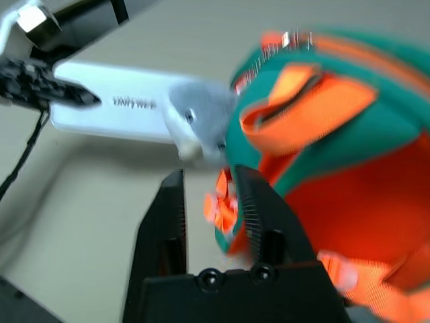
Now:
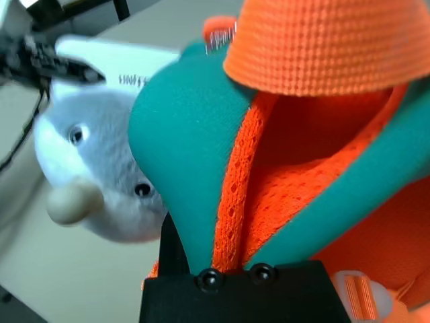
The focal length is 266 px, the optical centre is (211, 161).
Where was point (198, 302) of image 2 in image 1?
on the gripper
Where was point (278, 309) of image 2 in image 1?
on the gripper
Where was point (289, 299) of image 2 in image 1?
on the gripper
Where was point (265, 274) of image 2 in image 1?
on the gripper
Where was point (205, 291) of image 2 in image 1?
on the gripper
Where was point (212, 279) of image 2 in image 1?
on the gripper
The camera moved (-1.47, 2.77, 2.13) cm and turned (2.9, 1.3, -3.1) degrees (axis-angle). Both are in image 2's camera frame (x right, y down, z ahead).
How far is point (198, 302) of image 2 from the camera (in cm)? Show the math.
Same point in image 1: it moves with the camera, so can't triangulate
Estimated depth ≈ 6.4 cm
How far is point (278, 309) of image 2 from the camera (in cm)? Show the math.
Same point in image 1: it moves with the camera, so can't triangulate
Estimated depth ≈ 6.1 cm
